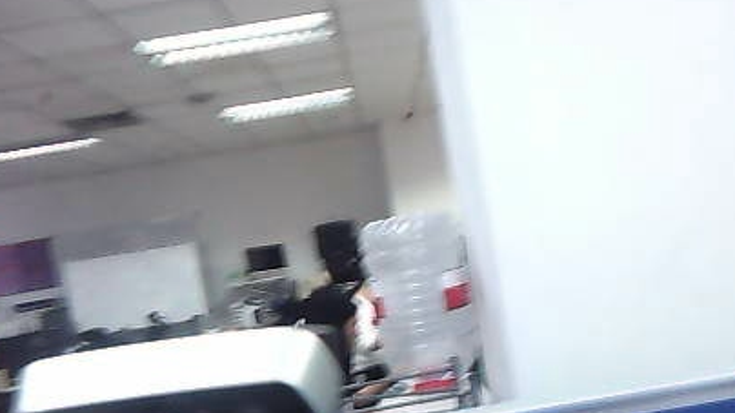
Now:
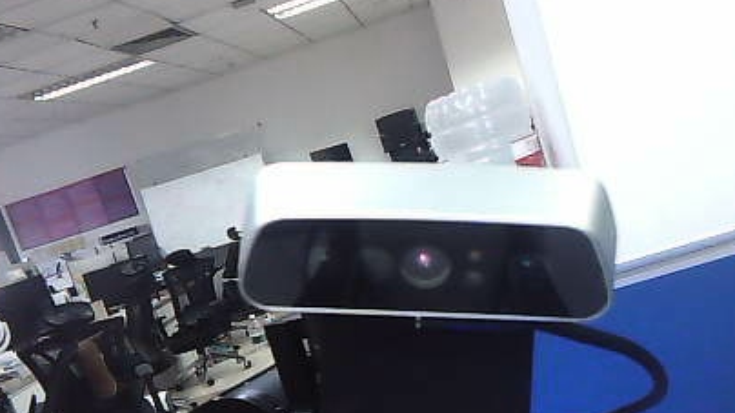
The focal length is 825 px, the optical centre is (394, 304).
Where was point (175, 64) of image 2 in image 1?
[120, 146]
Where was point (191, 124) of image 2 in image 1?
[129, 206]
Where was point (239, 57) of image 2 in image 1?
[187, 149]
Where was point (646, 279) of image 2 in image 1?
out of view
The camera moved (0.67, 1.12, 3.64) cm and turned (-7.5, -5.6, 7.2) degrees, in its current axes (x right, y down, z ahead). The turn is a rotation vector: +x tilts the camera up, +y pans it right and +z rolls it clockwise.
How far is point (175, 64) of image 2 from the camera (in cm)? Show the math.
In image 1: (120, 146)
Lens distortion: small
Without the rotation = (120, 146) rotated by (7.5, 5.6, -7.2) degrees = (176, 68)
Shift in y = 68 - 64 = 4 px, too small to triangulate
Estimated depth: about 651.9 cm
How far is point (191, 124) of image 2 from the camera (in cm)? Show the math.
In image 1: (129, 206)
Lens distortion: small
Without the rotation = (129, 206) rotated by (7.5, 5.6, -7.2) degrees = (194, 128)
Shift in y = 128 - 124 = 4 px, too small to triangulate
Estimated depth: about 658.1 cm
